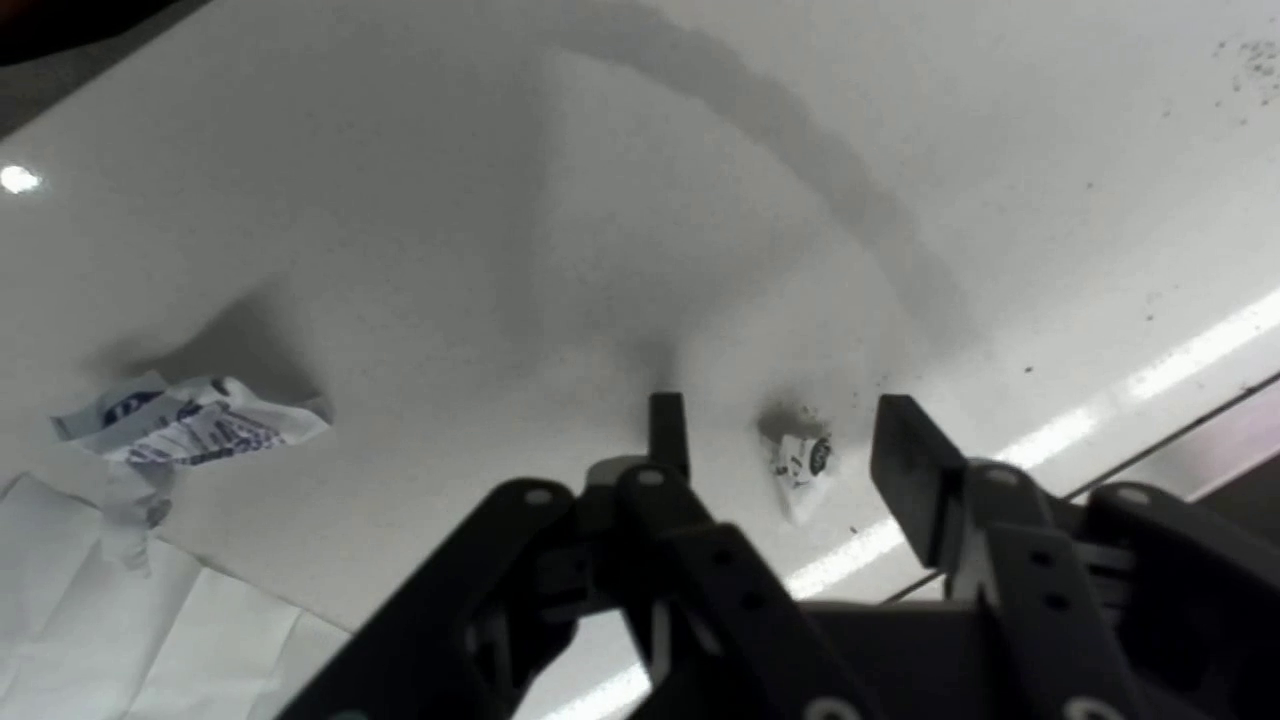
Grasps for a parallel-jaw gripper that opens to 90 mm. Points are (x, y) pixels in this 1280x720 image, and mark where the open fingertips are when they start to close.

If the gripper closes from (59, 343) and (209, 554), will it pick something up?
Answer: No

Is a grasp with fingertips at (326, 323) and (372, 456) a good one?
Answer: No

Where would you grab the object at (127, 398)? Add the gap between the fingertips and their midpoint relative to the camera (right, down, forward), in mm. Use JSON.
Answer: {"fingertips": [[184, 324], [226, 504]], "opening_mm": 42, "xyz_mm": [-100, 12, 167]}

